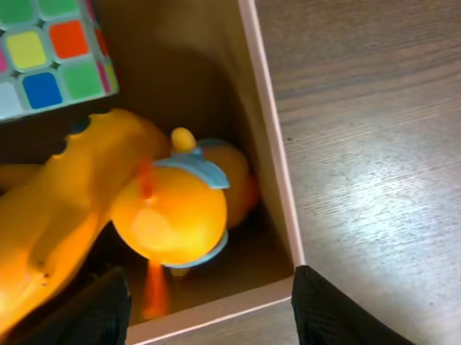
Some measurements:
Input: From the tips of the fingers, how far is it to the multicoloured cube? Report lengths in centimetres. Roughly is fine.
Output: Right now, the multicoloured cube is 14 cm from the gripper tips.
